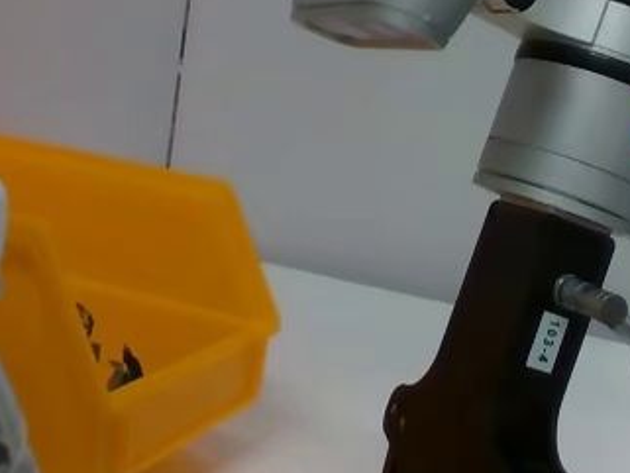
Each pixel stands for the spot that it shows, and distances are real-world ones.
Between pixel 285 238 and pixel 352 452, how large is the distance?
0.38m

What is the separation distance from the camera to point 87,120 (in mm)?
849

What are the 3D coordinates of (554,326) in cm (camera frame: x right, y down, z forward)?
(7.7, 2.9, 38.4)

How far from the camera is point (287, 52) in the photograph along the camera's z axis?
923mm

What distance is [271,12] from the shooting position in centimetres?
91.9

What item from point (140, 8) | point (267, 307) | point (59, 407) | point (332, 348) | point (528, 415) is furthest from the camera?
point (140, 8)

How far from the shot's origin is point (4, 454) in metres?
0.21

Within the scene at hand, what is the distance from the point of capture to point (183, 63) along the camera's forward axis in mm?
946

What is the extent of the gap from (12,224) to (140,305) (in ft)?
0.47

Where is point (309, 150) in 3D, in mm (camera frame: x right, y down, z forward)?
(-5, -67, 934)

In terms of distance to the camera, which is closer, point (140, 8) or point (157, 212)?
point (157, 212)

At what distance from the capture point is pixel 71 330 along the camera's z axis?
1.426ft

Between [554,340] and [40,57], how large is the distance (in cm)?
49.3

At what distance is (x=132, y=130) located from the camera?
90.9cm

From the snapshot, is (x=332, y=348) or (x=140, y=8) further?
(x=140, y=8)

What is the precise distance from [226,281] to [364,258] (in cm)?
38.7

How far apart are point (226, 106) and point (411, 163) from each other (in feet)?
0.50

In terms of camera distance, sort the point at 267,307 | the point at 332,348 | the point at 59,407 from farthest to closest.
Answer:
the point at 332,348
the point at 267,307
the point at 59,407

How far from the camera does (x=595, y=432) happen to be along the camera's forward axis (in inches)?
25.80

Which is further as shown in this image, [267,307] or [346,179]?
[346,179]

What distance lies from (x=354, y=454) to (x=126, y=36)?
1.334ft

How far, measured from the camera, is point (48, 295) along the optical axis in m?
0.44

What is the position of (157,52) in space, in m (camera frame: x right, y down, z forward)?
(-0.119, -0.141, 0.917)
